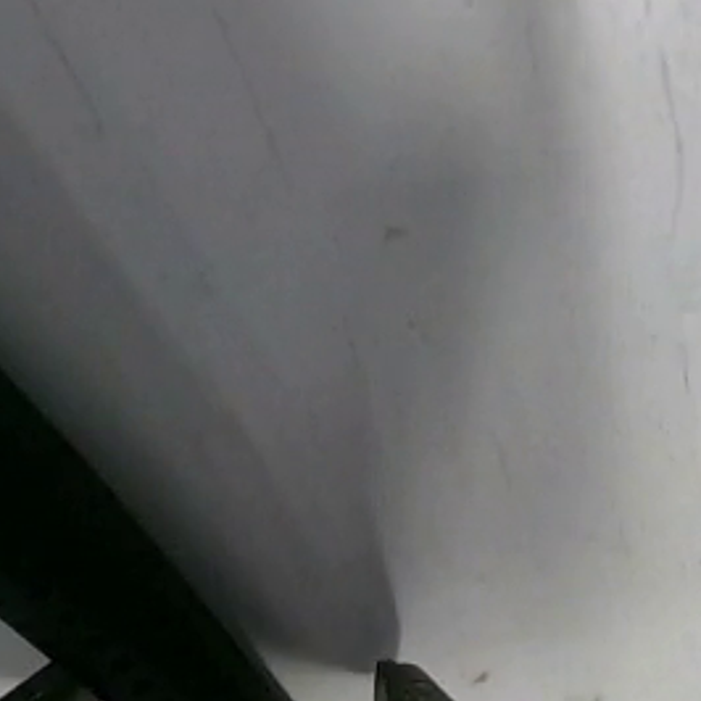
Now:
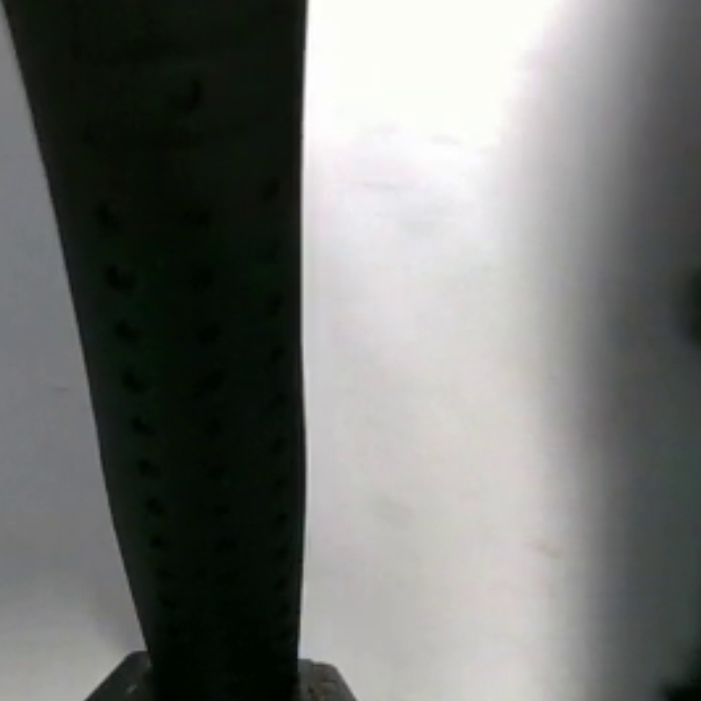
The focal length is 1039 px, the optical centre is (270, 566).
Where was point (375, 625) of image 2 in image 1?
[626, 609]
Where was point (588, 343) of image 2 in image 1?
out of view
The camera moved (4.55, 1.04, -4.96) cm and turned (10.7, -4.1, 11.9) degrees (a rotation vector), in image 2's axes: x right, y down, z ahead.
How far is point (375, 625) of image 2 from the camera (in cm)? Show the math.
Match in image 1: (626, 609)
Lens distortion: small
With the camera's turn undone = (626, 609) rotated by (-10.7, 4.1, -11.9) degrees = (741, 723)
Disparity in x = 741 - 375 = 366 px
Pixels from centre = 741 - 270 = 471 px
Depth = (focal length * move right - pixels from centre * move ahead) / disparity = (1039 * 4.55 - 471 * (-4.96)) / 366 = (4727.45 - (-2336.16)) / 366 = 7063.61 / 366 = 19.3 cm
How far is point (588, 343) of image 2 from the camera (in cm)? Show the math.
Match in image 1: out of view, so can't triangulate
Depth by eye ≈ 16.2 cm
